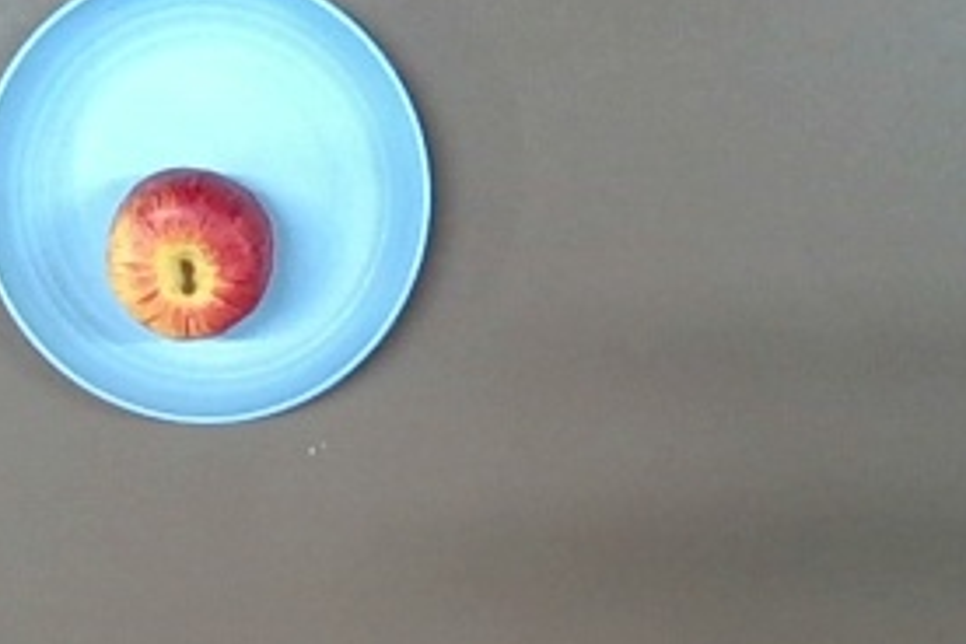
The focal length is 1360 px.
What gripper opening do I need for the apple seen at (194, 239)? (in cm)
About 6.7 cm.
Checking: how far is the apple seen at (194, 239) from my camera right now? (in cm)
About 55.4 cm.
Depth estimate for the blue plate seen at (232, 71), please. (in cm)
About 59.7 cm.
